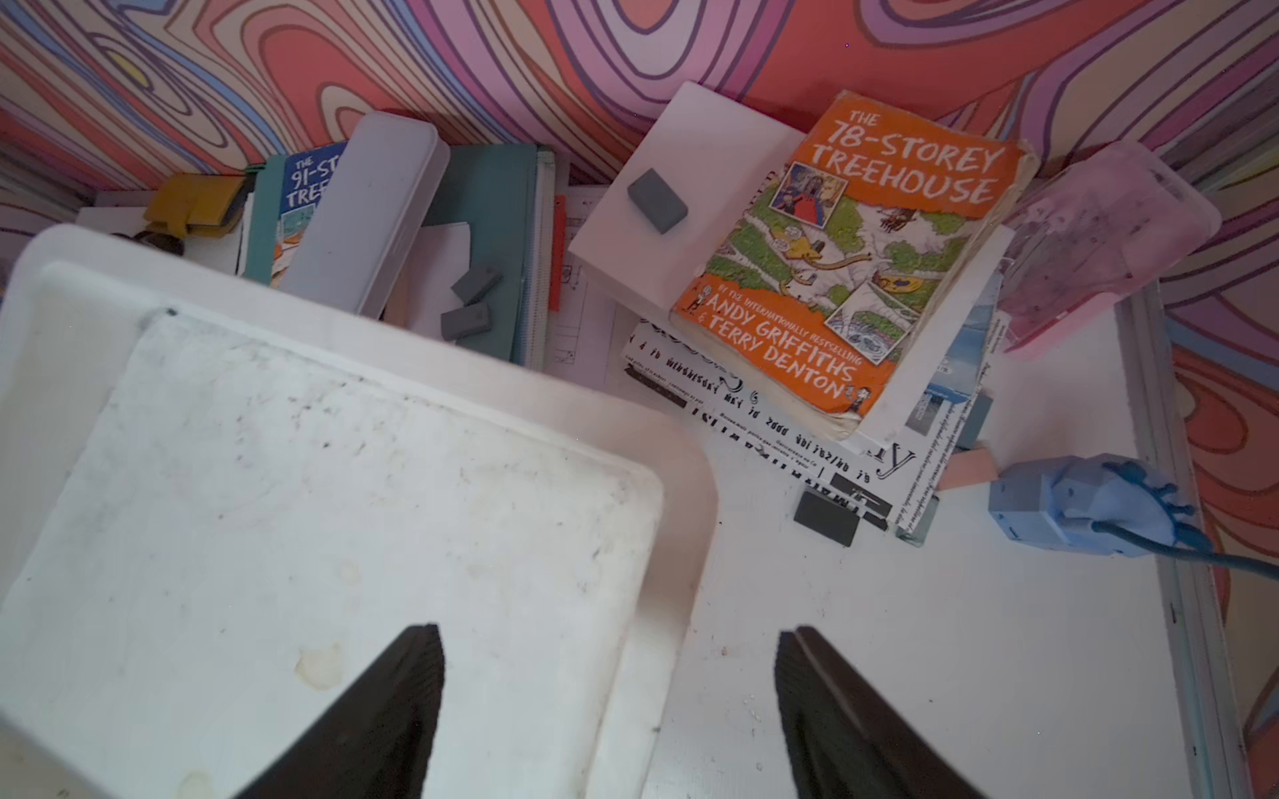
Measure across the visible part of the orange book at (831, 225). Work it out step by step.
Real span ~ 13.0 cm
Edge pixels: (767, 181), (939, 301)
Apparent span = sqrt((939 - 767)**2 + (301 - 181)**2) = 210 px
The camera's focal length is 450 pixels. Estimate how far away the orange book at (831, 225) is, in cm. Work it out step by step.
Distance = focal length * real span / apparent span = 450 * 13.0 / 210 = 27.9 cm
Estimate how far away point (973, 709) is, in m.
0.331
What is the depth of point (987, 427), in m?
0.368
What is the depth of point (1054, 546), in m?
0.321
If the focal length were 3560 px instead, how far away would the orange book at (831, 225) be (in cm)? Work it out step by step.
Distance = focal length * real span / apparent span = 3560 * 13.0 / 210 = 220.4 cm
